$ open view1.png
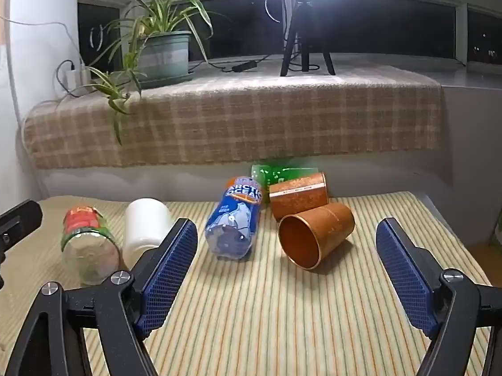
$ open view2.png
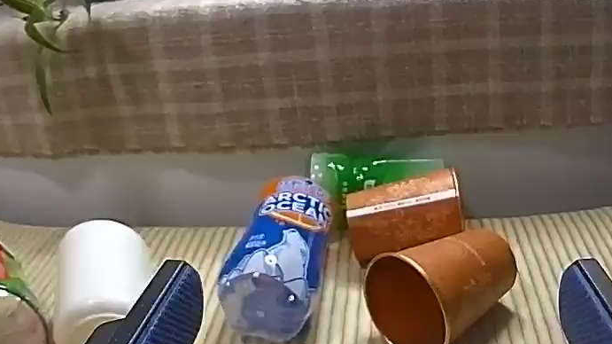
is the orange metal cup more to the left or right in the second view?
Right.
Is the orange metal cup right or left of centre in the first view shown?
Right.
